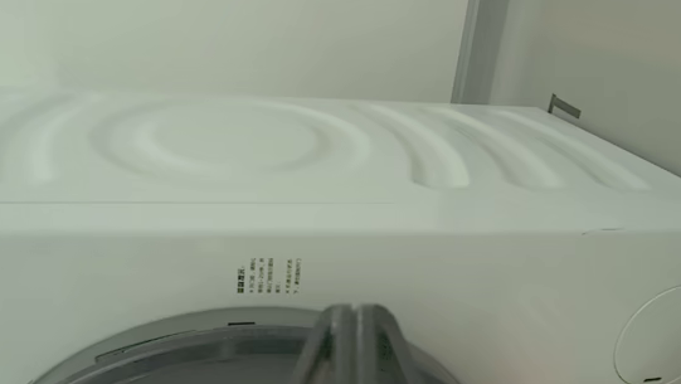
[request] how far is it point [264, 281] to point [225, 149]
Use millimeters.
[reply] 182 millimeters
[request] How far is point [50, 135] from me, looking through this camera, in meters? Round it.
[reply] 0.60 meters
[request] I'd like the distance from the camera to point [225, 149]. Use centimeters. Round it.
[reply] 59 centimeters
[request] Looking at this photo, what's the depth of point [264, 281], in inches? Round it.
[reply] 18 inches
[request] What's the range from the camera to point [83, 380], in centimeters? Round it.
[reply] 40 centimeters
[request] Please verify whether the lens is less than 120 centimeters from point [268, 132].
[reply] yes
